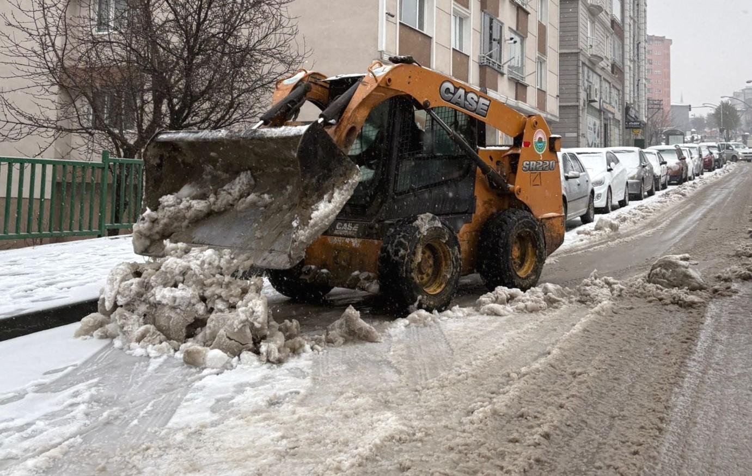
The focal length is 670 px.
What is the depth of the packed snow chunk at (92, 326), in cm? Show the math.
Opposite edges: (74, 337), (103, 315)
Real size ≈ 28.3 cm
Size in pixels = √((103 - 74)² + (337 - 315)²) = 36 px
Distance = focal length × real size / size in pixels = 670 × 28.3 / 36 = 526.7 cm
